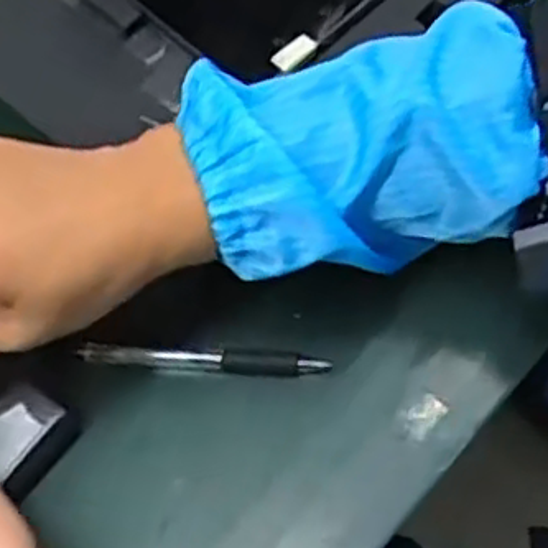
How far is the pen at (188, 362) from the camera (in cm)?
48.5
